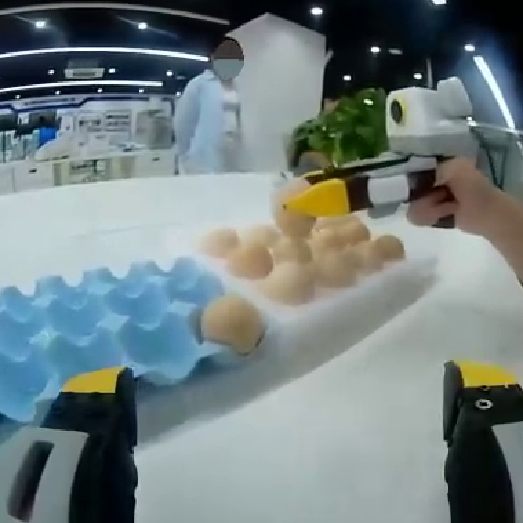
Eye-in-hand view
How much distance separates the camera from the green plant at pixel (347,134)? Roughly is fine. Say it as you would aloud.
Seven hundred fifty-three millimetres

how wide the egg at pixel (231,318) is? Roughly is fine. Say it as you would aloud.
Thirty-nine millimetres

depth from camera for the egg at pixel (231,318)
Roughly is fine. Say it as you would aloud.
One hundred sixty-three millimetres

